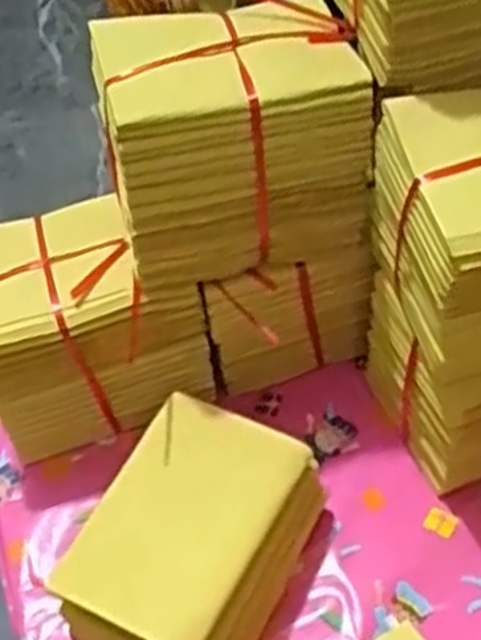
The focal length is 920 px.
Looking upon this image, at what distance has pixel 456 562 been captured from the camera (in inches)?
25.93

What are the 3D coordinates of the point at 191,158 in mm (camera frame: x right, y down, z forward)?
(-30, -98, 551)

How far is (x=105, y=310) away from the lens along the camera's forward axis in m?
0.630

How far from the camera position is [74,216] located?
70.3 centimetres

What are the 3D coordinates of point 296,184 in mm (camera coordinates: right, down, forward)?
(36, -87, 588)

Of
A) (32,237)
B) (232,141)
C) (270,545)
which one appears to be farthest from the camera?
(32,237)

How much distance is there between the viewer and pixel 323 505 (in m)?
0.679

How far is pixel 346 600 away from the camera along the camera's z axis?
650 millimetres

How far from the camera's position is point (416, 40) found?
1.718 feet

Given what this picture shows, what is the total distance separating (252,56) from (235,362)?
0.246 metres

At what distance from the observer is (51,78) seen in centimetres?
218.9

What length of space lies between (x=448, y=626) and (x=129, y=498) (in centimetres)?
22.5

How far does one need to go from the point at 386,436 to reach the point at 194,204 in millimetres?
251

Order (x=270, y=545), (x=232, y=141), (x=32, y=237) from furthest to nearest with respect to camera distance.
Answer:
(x=32, y=237)
(x=270, y=545)
(x=232, y=141)

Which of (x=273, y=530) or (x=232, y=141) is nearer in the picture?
(x=232, y=141)

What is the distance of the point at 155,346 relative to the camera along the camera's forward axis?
2.212ft

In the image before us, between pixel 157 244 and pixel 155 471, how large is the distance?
0.157 metres

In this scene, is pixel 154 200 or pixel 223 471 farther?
pixel 223 471

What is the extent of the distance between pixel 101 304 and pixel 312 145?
182mm

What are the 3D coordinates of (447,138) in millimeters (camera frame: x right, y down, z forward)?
(120, -105, 524)

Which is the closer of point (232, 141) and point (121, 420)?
point (232, 141)

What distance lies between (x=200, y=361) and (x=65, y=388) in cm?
10.1

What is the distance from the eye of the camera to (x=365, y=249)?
2.121ft
